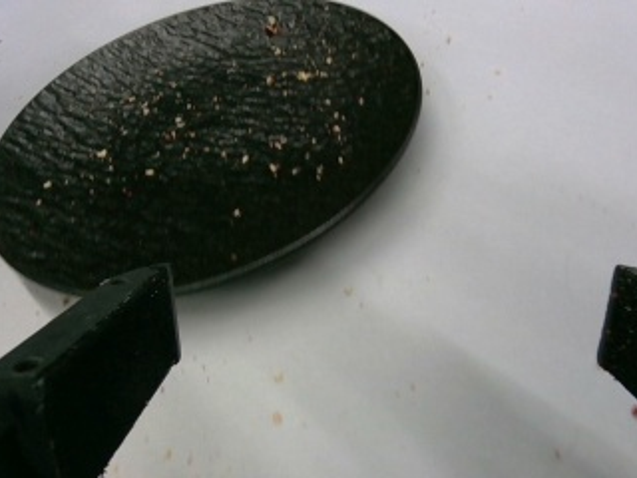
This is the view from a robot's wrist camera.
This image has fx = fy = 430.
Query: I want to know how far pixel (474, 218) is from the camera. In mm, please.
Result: ~171 millimetres
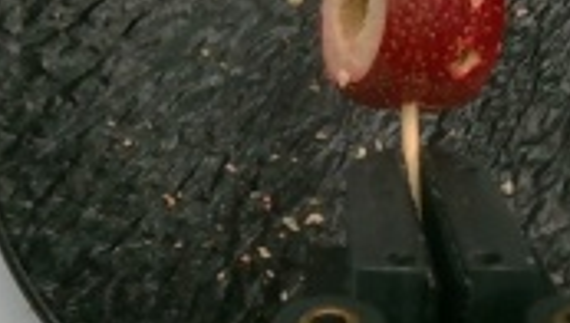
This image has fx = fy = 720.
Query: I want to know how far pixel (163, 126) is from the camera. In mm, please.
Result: ~178 millimetres
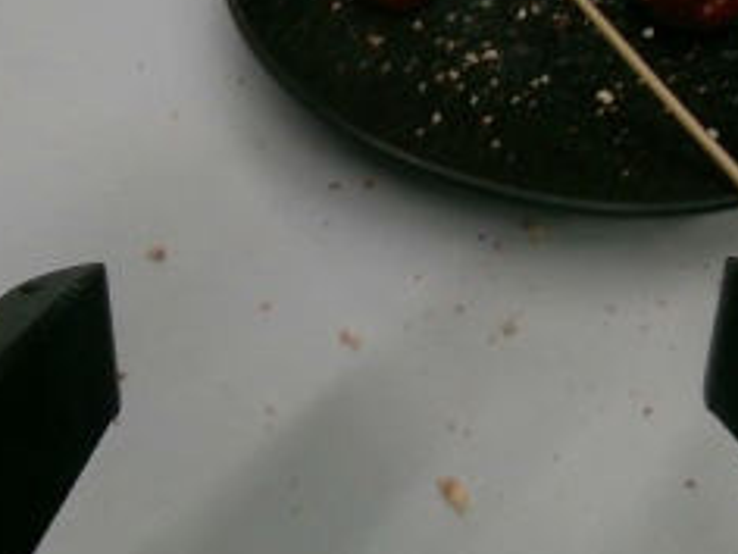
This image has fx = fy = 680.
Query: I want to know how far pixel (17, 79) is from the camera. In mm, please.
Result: ~200 millimetres
